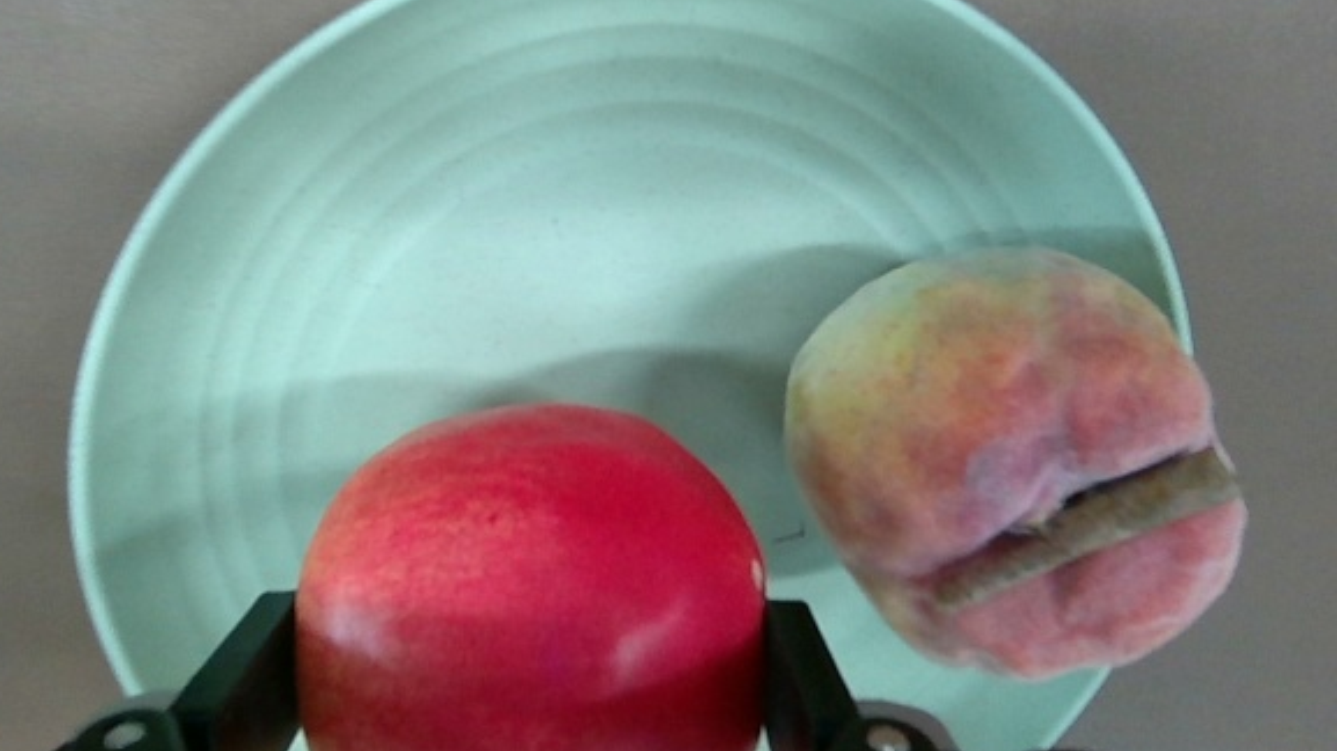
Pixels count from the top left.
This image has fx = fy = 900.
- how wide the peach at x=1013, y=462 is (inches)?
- Close to 2.6 inches.
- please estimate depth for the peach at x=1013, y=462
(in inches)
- It's roughly 5.6 inches from the lens.
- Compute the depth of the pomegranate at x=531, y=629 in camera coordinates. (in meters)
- Roughly 0.127 meters.
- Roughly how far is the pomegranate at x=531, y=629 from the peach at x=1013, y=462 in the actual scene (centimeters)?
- It comes to 8.0 centimeters.
